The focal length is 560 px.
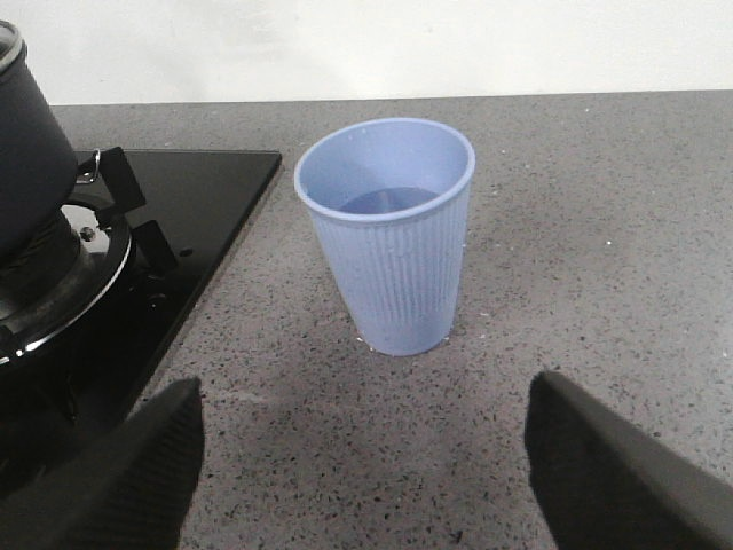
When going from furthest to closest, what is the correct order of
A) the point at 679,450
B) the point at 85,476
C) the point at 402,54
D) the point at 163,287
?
the point at 402,54 → the point at 163,287 → the point at 679,450 → the point at 85,476

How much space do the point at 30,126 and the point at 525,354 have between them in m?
0.300

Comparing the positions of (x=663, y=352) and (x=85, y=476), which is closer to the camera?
(x=85, y=476)

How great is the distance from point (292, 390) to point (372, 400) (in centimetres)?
4.4

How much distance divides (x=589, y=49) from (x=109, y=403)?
43.6cm

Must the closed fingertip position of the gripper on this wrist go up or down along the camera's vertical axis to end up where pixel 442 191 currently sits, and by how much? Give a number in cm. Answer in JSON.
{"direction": "up", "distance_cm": 6.6}

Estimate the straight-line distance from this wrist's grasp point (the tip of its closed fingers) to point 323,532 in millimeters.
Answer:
153

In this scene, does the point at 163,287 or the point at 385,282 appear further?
the point at 163,287

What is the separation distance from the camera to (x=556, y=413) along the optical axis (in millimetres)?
100

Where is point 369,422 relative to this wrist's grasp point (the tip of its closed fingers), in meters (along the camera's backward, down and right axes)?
(-0.161, 0.047, -0.001)

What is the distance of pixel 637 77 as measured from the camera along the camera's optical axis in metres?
0.472

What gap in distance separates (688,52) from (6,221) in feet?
1.624

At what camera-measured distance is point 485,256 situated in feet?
1.170

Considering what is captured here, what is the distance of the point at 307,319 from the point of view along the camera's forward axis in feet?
1.103

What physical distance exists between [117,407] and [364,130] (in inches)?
7.64

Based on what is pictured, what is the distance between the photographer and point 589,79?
481 millimetres

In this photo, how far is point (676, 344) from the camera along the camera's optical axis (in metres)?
0.289

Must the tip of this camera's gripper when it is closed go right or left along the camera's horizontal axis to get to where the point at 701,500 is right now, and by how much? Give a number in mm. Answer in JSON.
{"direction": "right", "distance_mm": 40}

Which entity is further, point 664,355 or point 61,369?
point 61,369

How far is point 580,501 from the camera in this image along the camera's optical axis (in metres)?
0.092

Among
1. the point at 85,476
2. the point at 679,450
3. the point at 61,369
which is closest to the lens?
the point at 85,476

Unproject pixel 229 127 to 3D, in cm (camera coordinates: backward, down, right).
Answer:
(-52.7, -12.7, -13.2)

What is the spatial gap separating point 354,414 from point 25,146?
232 mm

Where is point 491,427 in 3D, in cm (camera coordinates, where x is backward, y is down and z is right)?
(-26.8, 7.8, 5.8)

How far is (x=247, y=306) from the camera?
0.351m

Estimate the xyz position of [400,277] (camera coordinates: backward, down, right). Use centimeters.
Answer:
(-25.1, 0.7, 1.3)

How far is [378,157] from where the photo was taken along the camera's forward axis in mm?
278
